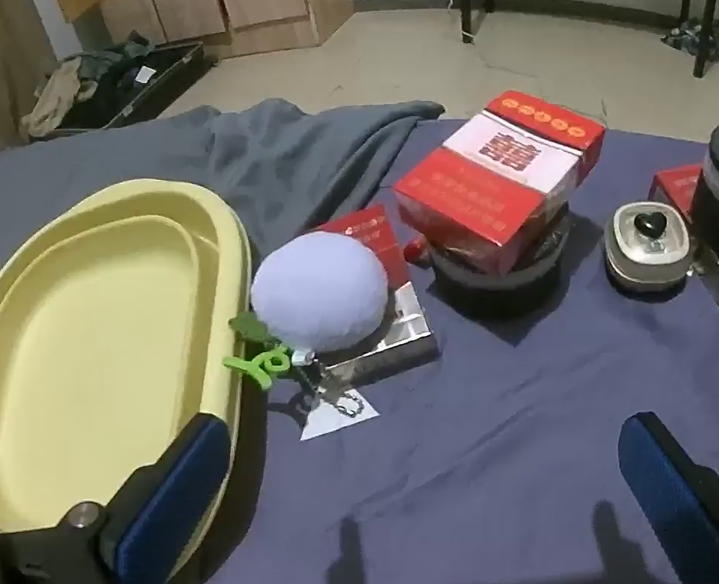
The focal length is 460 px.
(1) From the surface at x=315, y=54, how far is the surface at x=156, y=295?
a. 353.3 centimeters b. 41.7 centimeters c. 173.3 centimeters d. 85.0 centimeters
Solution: c
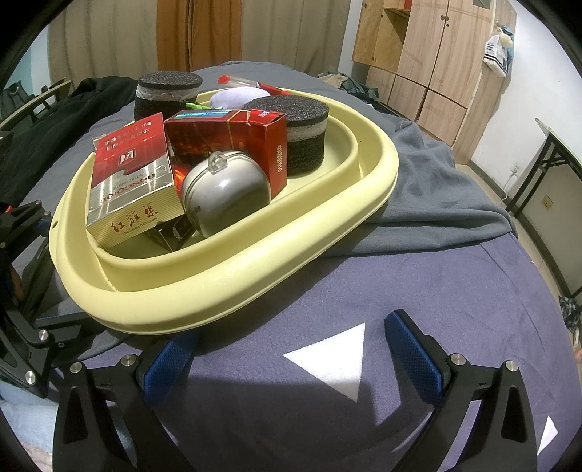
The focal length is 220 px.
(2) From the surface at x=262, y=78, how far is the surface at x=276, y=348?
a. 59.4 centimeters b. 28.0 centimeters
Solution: a
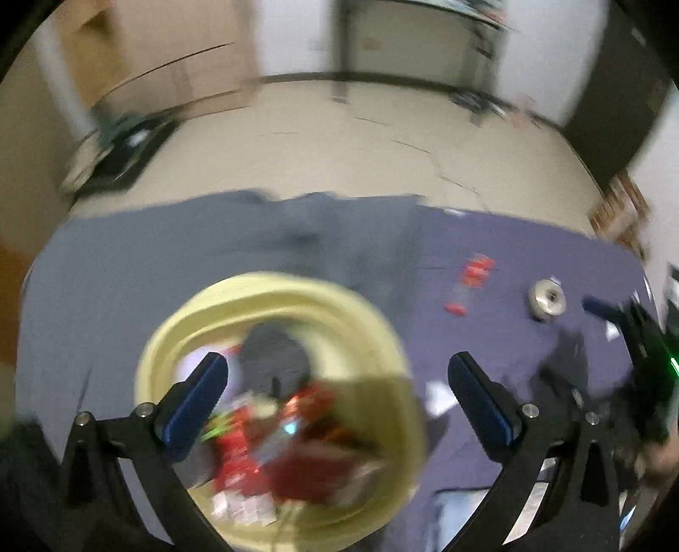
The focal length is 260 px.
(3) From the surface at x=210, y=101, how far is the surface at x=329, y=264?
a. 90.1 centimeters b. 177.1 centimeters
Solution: b
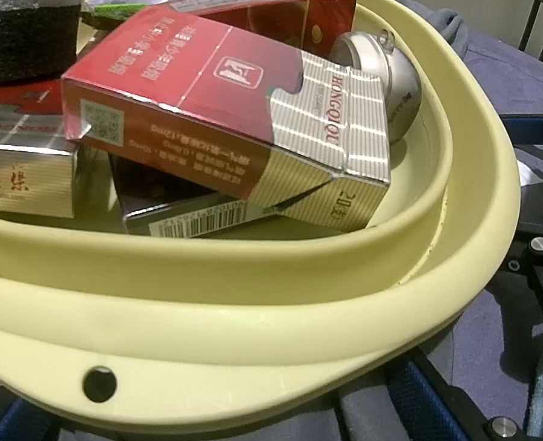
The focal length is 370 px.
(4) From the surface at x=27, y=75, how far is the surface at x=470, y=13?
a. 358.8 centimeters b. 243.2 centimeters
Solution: b
